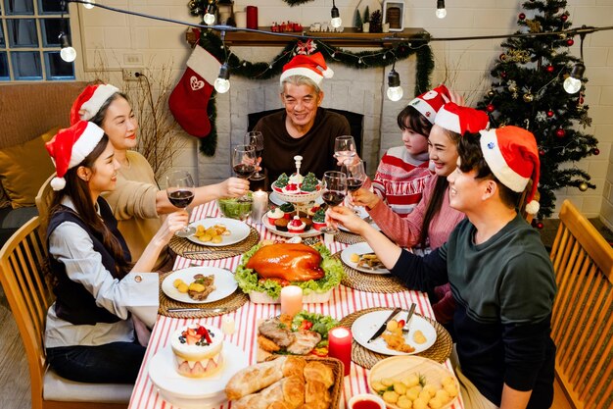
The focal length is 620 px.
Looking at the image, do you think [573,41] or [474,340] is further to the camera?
[573,41]

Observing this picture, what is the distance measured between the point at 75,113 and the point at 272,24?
7.37 feet

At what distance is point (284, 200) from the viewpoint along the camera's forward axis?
101 inches

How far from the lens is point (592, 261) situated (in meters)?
2.02

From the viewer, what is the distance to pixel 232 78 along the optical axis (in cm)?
461

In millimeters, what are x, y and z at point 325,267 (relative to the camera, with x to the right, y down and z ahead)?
(62, 205, 2037)

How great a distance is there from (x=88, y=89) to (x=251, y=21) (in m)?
2.02

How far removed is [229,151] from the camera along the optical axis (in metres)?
4.74

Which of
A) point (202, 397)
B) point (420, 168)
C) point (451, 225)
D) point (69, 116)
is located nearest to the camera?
point (202, 397)

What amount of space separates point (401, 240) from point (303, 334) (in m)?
0.87

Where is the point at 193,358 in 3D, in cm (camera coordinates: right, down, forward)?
(-27, 37, 151)

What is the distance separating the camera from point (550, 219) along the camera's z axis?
16.1 ft

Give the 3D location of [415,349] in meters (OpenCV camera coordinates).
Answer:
(0.30, 0.40, 1.71)

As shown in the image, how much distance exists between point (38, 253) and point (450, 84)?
3356 millimetres

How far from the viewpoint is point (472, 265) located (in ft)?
6.06

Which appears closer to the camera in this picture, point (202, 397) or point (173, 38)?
point (202, 397)

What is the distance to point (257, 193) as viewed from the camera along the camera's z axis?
2.61 m

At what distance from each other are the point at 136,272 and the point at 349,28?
3.07m

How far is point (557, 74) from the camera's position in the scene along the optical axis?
4078 millimetres

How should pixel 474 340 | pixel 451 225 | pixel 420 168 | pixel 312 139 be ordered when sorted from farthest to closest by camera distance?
pixel 312 139 → pixel 420 168 → pixel 451 225 → pixel 474 340

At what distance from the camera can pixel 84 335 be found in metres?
2.04

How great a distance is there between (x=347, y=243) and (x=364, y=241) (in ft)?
0.23

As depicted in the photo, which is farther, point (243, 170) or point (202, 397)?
point (243, 170)
